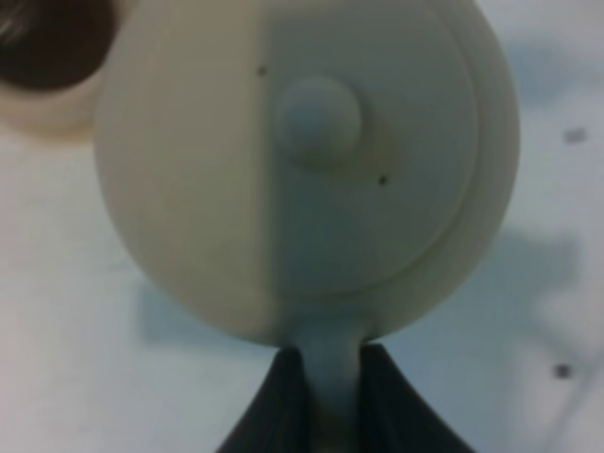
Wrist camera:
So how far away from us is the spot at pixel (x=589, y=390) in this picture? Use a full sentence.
The spot at pixel (x=589, y=390) sits 11.0 inches from the camera.

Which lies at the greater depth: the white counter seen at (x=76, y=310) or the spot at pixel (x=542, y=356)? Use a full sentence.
Of the white counter seen at (x=76, y=310) and the spot at pixel (x=542, y=356), the one sitting further away is the spot at pixel (x=542, y=356).

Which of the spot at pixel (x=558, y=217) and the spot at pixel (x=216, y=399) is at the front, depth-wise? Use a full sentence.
Checking the spot at pixel (x=558, y=217) against the spot at pixel (x=216, y=399), the one with less depth is the spot at pixel (x=216, y=399).

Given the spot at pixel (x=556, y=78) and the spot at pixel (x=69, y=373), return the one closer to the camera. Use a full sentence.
Comparing how far the spot at pixel (x=556, y=78) and the spot at pixel (x=69, y=373) are from the camera, the nearer is the spot at pixel (x=69, y=373).

